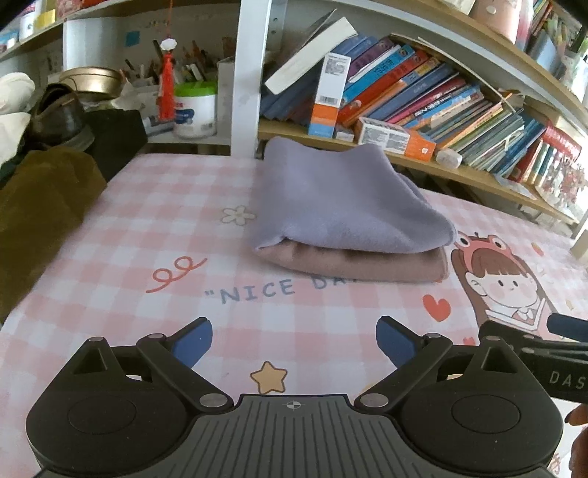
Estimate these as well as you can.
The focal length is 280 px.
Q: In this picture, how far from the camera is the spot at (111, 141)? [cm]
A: 32.9
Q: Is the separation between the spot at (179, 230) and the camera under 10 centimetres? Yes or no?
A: No.
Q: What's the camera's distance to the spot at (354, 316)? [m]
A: 0.226
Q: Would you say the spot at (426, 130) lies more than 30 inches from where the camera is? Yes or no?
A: No.
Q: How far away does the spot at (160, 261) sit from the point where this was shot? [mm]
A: 238
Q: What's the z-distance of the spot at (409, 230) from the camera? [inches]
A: 9.3
